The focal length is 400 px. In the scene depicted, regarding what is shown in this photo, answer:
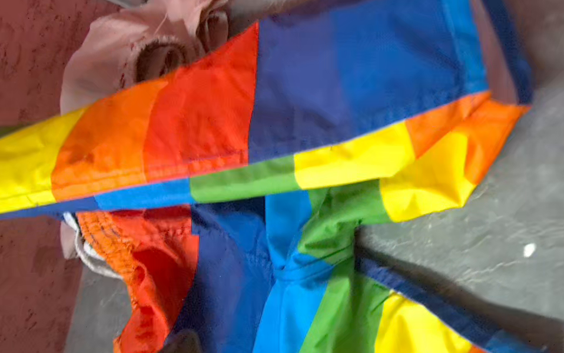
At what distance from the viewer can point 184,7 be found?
49.7 cm

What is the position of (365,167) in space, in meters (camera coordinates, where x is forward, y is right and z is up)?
(0.223, 0.048, 0.005)

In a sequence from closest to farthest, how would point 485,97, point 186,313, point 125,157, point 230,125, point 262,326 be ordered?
point 485,97, point 230,125, point 125,157, point 262,326, point 186,313

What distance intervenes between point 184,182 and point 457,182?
16.5 centimetres

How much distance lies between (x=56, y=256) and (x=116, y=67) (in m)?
0.366

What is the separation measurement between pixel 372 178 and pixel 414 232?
6.3cm

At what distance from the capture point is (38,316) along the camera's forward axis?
739mm

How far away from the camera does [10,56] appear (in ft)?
2.254

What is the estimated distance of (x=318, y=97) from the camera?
0.231m

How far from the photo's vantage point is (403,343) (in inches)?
9.47

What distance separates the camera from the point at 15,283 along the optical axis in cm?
71.9

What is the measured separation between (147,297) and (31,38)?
48.7 centimetres

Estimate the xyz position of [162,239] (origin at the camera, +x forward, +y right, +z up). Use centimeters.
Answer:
(40.6, -10.0, -5.0)

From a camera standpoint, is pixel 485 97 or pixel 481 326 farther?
pixel 481 326

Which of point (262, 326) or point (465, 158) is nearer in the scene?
point (465, 158)

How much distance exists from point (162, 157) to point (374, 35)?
14.5 centimetres

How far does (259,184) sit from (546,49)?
19.0 cm

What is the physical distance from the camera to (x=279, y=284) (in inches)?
12.13

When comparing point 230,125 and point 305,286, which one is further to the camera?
point 305,286

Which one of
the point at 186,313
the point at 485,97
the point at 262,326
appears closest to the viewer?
the point at 485,97

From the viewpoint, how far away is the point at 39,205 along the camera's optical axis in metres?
0.316

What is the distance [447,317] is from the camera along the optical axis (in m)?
0.224

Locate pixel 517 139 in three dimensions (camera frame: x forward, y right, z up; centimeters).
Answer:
(21.5, 14.3, 2.0)
